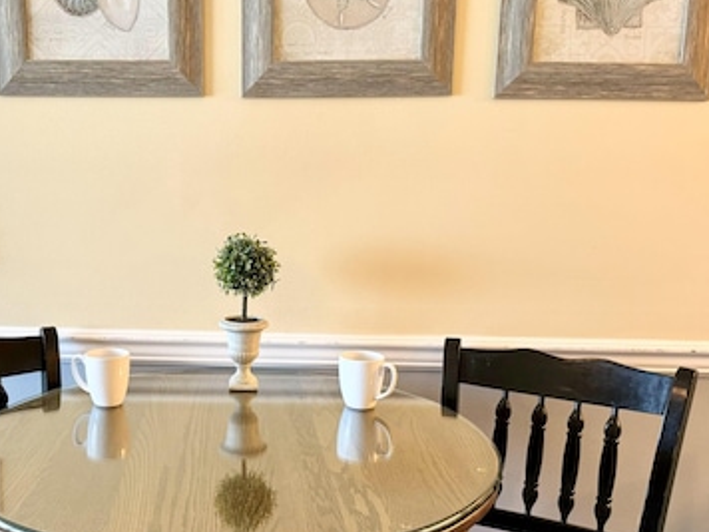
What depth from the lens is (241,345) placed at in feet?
5.01

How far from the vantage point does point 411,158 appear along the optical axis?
67.8 inches

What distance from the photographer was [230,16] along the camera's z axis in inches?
65.4

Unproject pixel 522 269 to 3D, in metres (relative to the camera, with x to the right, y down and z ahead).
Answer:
(0.34, 0.01, 1.77)

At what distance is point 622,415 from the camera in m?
1.84

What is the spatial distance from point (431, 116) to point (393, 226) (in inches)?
9.1

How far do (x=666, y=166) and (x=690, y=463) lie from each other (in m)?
0.63

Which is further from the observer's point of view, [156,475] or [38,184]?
[38,184]

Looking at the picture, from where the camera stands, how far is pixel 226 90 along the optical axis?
168 centimetres

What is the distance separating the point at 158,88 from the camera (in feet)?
5.42

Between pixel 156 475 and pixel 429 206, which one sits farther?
pixel 429 206

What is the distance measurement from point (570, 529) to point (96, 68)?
1269mm

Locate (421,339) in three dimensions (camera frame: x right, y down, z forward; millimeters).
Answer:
(136, 156, 1762)

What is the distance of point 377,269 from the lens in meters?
1.75

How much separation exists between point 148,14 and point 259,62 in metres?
0.24

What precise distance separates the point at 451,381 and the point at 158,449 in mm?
625

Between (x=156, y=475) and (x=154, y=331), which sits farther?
(x=154, y=331)

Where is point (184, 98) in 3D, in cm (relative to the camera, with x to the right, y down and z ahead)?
(-35, -34, 167)

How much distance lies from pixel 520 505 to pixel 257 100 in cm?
102

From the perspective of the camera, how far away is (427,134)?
1720mm

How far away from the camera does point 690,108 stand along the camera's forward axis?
1754 mm
